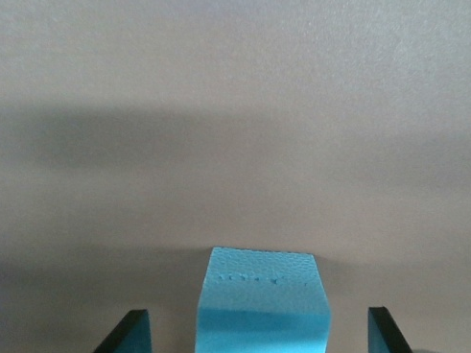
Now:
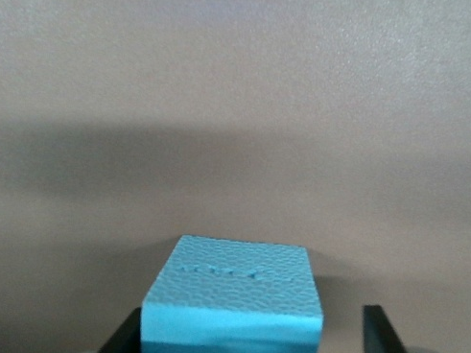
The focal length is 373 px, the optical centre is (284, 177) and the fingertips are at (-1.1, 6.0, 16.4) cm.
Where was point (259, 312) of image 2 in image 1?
[283, 311]
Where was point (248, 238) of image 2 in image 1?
[265, 246]
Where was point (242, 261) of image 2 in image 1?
[264, 269]
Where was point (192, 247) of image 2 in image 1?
[223, 258]
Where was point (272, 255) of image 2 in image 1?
[288, 263]
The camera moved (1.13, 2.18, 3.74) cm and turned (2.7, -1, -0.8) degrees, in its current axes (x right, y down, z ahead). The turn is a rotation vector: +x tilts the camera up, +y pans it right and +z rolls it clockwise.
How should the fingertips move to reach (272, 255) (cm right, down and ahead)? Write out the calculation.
In image 1: (288, 263)
Lens distortion: small
Without the rotation = (288, 263) rotated by (-2.7, 1, 0.8) degrees = (293, 282)
Disparity in y = 282 − 255 = 27 px
Pixels from centre = 282 − 177 = 105 px
Depth = (focal length × move down − pixels from centre × move ahead) ÷ disparity = (373 × 2.18 − 105 × 3.74) ÷ 27 = (813.14 − 392.7) ÷ 27 = 420.44 ÷ 27 = 15.6 cm
Right of the camera = (x − centre x) × depth ÷ focal length = (272 − 284) × 15.6 ÷ 373 = -0.5 cm
Down from the camera = (y − centre y) × depth ÷ focal length = (255 − 177) × 15.6 ÷ 373 = 3.3 cm
From the fingertips = (right, down, depth) − fingertips = (-0.5, 3.3, 15.6) − (-1.1, 6.0, 16.4) = (0.6, -2.7, -0.8) cm
Would the fingertips close on that exact spot? no
